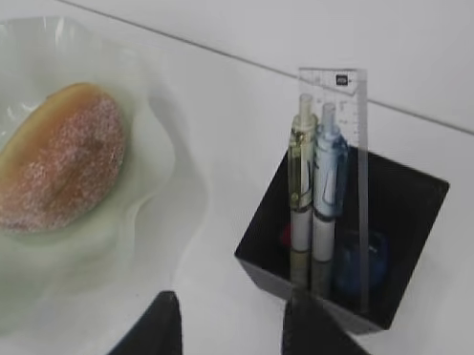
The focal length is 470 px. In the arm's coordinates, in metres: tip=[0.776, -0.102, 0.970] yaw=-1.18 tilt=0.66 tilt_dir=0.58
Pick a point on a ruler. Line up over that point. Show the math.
Ruler: at (352, 175)
Going straight down, the gripper lands at: (265, 307)
Error right in the image ≈ 0.048 m
Error up in the image ≈ 0.061 m
Image right, in the arm's axes = (cos(yaw), sin(yaw)) = (cos(-1.18), sin(-1.18)) = (0.381, -0.925)
Image up, in the arm's axes = (-sin(yaw), cos(yaw)) = (0.925, 0.381)
Move = error right × image right + error up × image up = 0.048 × (0.381, -0.925) + 0.061 × (0.925, 0.381) = (0.075, -0.021) m
Goal = tip + move = (0.776, -0.102) + (0.075, -0.021) = (0.851, -0.123) m
Length of the move = √(0.075² + (-0.021)²) = 0.078 m
Lined up before moving (within 0.02 m)? 0.078 ≥ 0.02, so no
